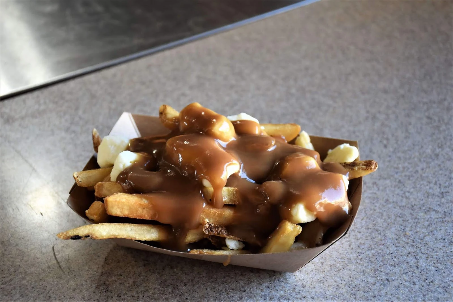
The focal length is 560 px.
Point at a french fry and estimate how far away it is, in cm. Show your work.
Location: (127, 233)
Opposite edges: (58, 234), (203, 234)
Span in the image = 203 - 58 = 145 px
True span ≈ 7.7 cm
Depth = focal length * true span / span in the image = 560 * 7.7 / 145 = 29.7 cm
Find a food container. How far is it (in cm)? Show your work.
Location: (255, 261)
Opposite edges: (85, 168), (343, 234)
Span in the image = sqrt((343 - 85)^2 + (234 - 168)^2) = 266 px
True span ≈ 15.7 cm
Depth = focal length * true span / span in the image = 560 * 15.7 / 266 = 33.1 cm
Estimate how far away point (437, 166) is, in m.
0.405
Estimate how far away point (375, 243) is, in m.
0.351
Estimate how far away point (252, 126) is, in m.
0.344
